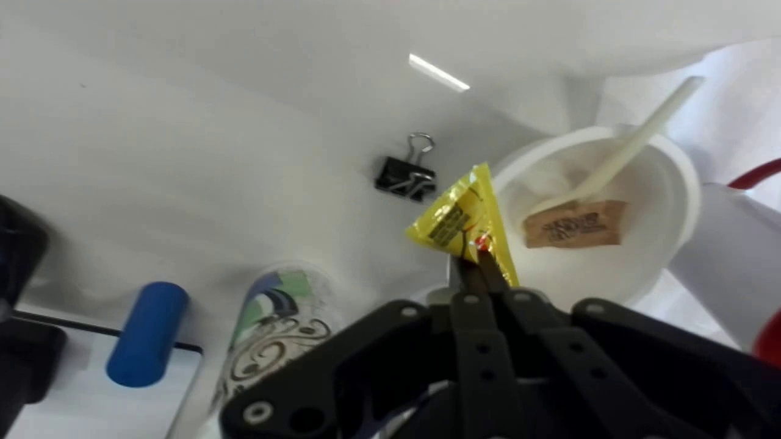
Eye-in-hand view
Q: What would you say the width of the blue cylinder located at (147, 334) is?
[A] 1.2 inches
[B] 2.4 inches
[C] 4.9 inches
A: [A] 1.2 inches
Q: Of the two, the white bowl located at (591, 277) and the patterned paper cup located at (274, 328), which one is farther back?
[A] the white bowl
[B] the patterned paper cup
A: [A] the white bowl
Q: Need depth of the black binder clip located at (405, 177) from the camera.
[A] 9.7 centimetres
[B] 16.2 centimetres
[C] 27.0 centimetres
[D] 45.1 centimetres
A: [C] 27.0 centimetres
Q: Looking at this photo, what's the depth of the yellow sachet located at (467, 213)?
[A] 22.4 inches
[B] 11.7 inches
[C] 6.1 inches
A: [C] 6.1 inches
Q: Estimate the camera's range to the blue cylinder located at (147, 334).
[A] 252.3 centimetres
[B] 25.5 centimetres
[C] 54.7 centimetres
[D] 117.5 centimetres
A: [B] 25.5 centimetres
